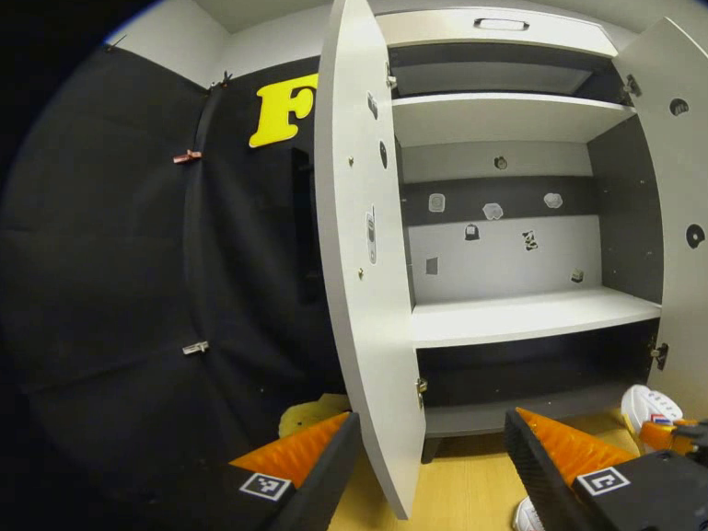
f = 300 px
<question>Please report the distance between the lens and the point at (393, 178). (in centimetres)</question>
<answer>It's 39.2 cm away.</answer>
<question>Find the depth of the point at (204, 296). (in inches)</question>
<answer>Maybe 36.0 in.</answer>
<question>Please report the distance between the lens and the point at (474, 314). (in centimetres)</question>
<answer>Maybe 53.1 cm.</answer>
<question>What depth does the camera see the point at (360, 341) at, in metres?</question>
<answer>About 0.217 m.</answer>
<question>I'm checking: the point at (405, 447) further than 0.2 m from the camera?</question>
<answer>Yes.</answer>
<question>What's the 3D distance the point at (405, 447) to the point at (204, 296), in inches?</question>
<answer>I'd say 33.6 in.</answer>
